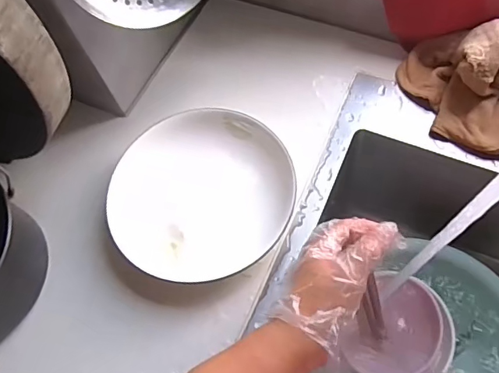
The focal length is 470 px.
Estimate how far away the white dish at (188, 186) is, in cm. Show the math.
Edge pixels: (106, 195), (295, 195)
True span ≈ 19.0 cm
Span in the image = 295 - 106 = 189 px
Depth = focal length · true span / span in the image = 470 · 19.0 / 189 = 47.2 cm
